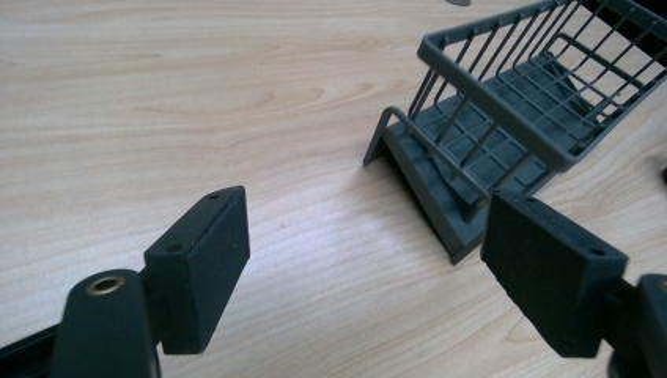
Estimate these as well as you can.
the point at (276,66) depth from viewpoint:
29 centimetres
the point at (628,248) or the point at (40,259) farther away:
The point at (628,248)
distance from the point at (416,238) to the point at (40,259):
21 centimetres
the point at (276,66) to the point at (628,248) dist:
31 centimetres
